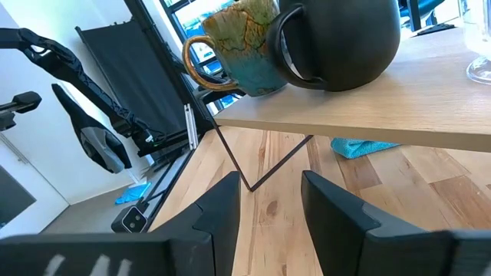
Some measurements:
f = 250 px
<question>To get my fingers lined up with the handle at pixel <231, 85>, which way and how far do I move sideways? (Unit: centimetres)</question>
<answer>left by 3.7</answer>
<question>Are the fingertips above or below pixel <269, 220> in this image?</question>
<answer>above</answer>
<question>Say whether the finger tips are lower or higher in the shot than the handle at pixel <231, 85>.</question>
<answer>lower</answer>
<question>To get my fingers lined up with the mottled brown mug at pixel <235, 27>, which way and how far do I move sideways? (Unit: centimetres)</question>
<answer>left by 2.8</answer>
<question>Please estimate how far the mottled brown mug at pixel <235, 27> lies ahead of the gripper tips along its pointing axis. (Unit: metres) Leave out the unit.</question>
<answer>0.207</answer>
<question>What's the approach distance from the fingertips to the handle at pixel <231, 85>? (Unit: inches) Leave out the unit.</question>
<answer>9.4</answer>
